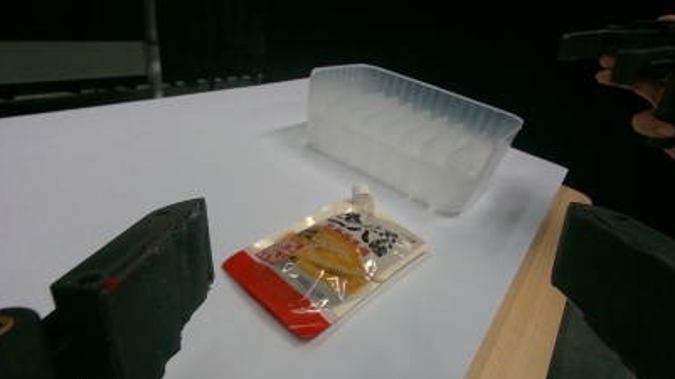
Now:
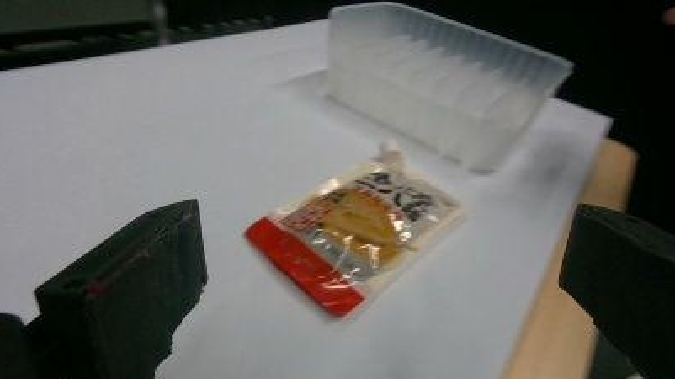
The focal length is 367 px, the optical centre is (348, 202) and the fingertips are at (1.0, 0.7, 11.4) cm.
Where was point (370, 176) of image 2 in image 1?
[342, 215]
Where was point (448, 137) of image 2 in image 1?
[416, 182]
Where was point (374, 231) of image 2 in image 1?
[342, 264]
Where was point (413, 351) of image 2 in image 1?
[374, 372]
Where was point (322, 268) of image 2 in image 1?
[292, 296]
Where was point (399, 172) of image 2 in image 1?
[369, 213]
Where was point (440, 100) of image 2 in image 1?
[407, 150]
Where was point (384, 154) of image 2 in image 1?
[356, 196]
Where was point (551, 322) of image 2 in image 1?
[509, 351]
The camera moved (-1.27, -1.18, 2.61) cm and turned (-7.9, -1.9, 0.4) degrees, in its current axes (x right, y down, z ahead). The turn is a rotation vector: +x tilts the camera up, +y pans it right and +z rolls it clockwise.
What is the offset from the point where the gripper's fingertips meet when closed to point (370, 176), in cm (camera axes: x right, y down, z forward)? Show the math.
Match in image 1: (342, 215)
Lens distortion: small
With the camera's turn undone = (342, 215) rotated by (7.9, 1.9, -0.4) degrees = (354, 164)
Shift in x = 354 − 370 = -16 px
Pixels from centre = 354 − 348 = 6 px
Depth = (focal length × move right − pixels from centre × move ahead) ÷ shift = (367 × (-1.27) − 6 × 2.61) ÷ (-16) = (-466.09 − 15.66) ÷ (-16) = -481.75 ÷ (-16) = 30.1 cm
Right of the camera = (x − centre x) × depth ÷ focal length = (370 − 348) × 30.1 ÷ 367 = 1.8 cm
Down from the camera = (y − centre y) × depth ÷ focal length = (176 − 202) × 30.1 ÷ 367 = -2.1 cm
Offset = (right, down, depth) − fingertips = (1.8, -2.1, 30.1) − (1.0, 0.7, 11.4) = (0.8, -2.8, 18.7) cm
Would the fingertips close on that exact spot? no
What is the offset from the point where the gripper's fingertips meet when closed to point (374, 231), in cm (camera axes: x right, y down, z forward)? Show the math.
Match in image 1: (342, 264)
Lens distortion: small
With the camera's turn undone = (342, 264) rotated by (7.9, 1.9, -0.4) degrees = (354, 213)
Shift in x = 354 − 374 = -20 px
Pixels from centre = 354 − 348 = 6 px
Depth = (focal length × move right − pixels from centre × move ahead) ÷ shift = (367 × (-1.27) − 6 × 2.61) ÷ (-20) = (-466.09 − 15.66) ÷ (-20) = -481.75 ÷ (-20) = 24.1 cm
Right of the camera = (x − centre x) × depth ÷ focal length = (374 − 348) × 24.1 ÷ 367 = 1.7 cm
Down from the camera = (y − centre y) × depth ÷ focal length = (231 − 202) × 24.1 ÷ 367 = 1.9 cm
Offset = (right, down, depth) − fingertips = (1.7, 1.9, 24.1) − (1.0, 0.7, 11.4) = (0.7, 1.2, 12.7) cm
Would the fingertips close on that exact spot? no
